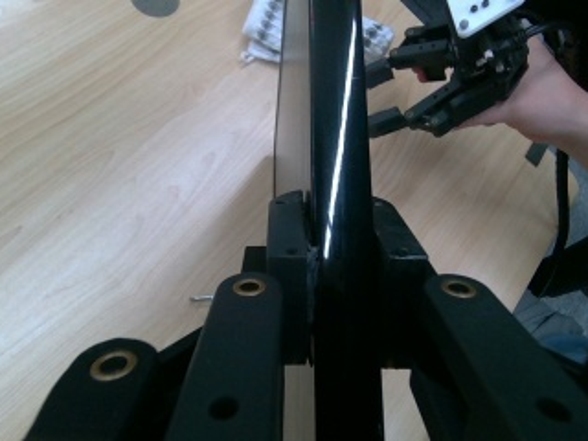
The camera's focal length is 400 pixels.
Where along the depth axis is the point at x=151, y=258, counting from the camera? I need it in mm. 348 mm
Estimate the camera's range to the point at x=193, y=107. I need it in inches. 15.5 in
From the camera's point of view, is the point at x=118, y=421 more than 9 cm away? No
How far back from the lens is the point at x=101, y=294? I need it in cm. 33.0 cm
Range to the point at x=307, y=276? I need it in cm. 8.0 cm
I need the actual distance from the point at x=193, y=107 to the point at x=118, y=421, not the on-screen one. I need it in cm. 37.9 cm
